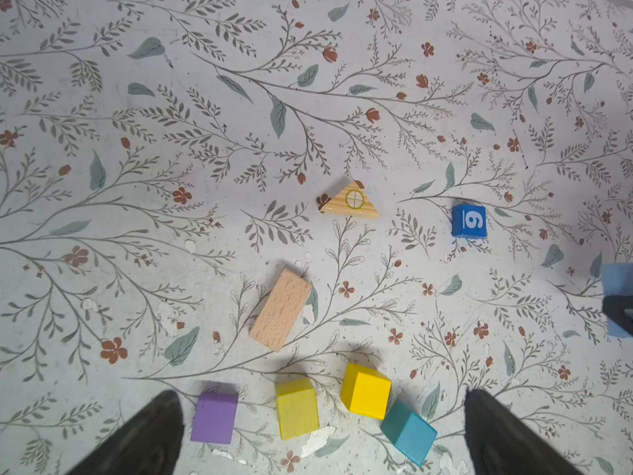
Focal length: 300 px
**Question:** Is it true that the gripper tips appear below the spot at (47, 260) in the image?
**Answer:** yes

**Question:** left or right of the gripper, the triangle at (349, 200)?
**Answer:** right

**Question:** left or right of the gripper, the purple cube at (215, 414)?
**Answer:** left

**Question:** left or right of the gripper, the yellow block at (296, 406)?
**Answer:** left

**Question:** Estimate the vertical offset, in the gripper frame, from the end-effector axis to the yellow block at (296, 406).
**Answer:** down 12.6 cm

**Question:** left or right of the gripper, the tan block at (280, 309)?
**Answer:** left

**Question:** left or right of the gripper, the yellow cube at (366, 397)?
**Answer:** right

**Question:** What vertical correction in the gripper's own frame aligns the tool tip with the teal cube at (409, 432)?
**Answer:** down 15.8 cm

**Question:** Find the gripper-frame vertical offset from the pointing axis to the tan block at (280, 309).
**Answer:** down 7.9 cm

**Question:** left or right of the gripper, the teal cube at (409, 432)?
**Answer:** right

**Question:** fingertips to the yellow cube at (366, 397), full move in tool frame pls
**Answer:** right 3.4 cm, down 13.1 cm and forward 10.2 cm

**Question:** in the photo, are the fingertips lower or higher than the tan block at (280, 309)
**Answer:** lower

